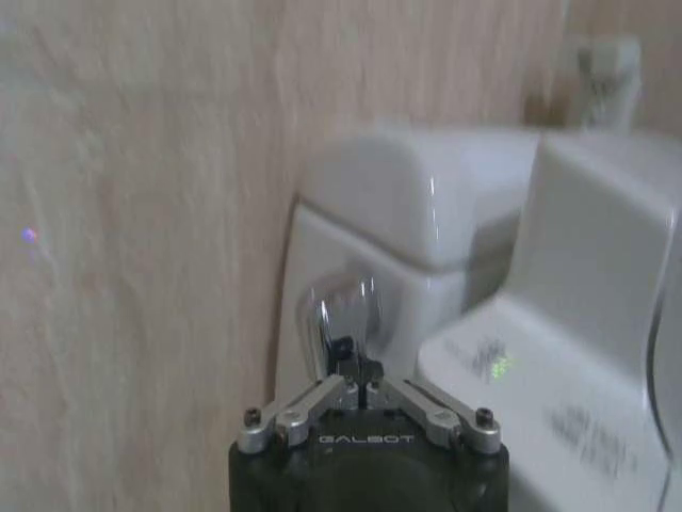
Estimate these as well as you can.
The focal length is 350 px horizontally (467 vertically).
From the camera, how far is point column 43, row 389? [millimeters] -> 245 mm.
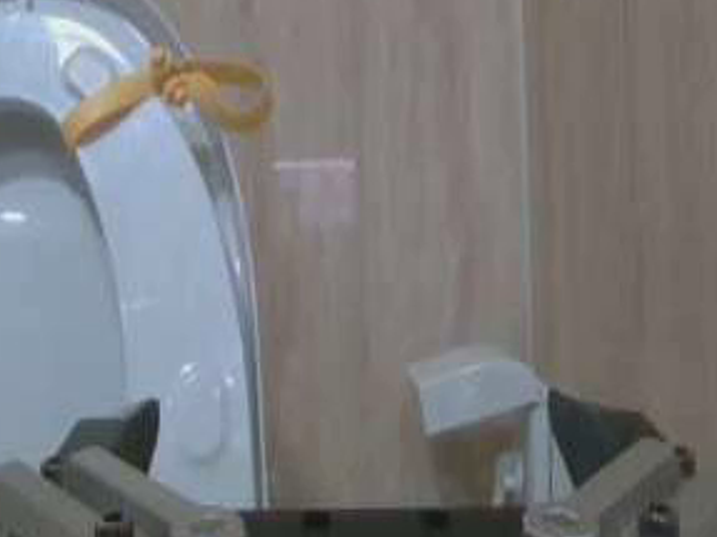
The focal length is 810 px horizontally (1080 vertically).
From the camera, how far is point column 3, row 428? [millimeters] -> 572 mm.
